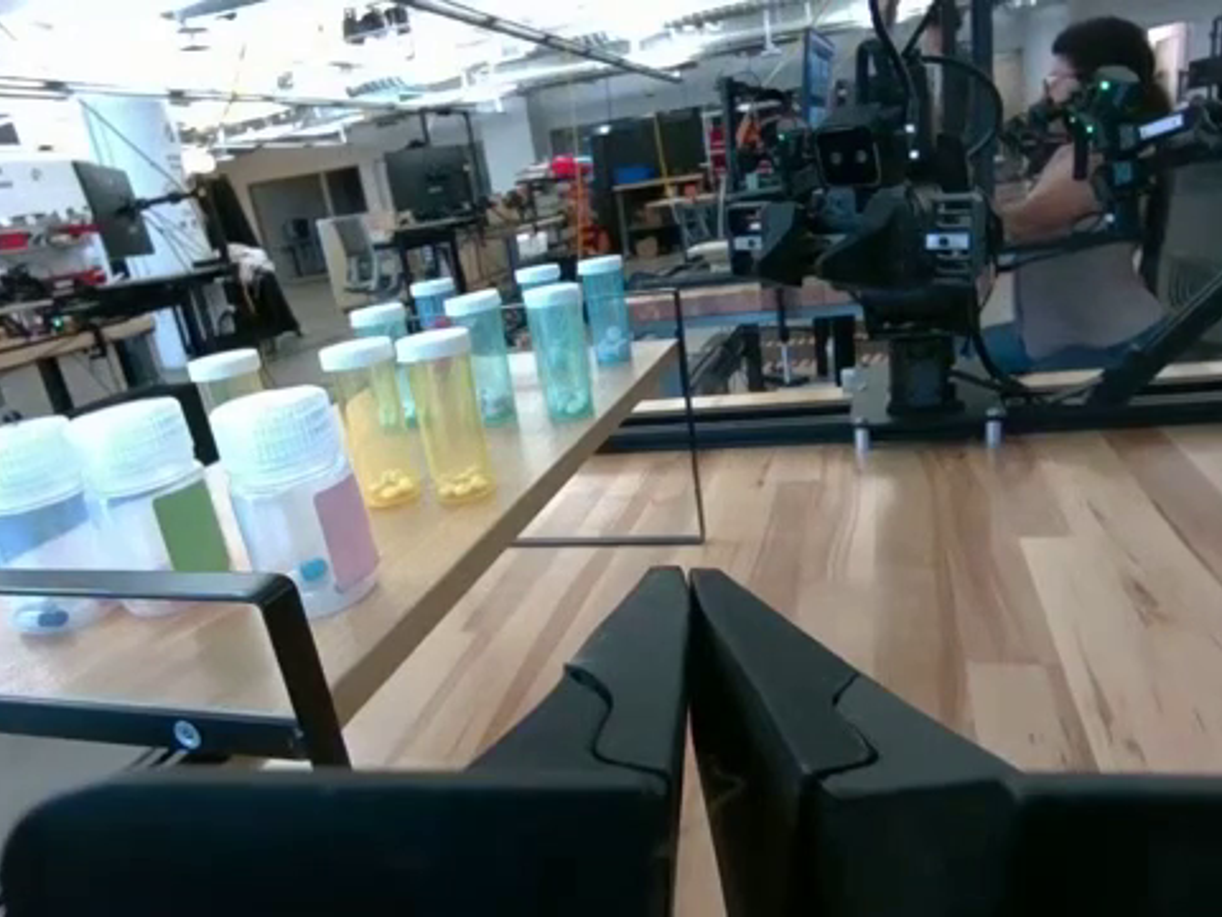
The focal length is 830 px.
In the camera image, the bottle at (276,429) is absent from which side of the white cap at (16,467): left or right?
Left
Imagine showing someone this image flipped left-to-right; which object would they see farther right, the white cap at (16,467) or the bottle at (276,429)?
The white cap
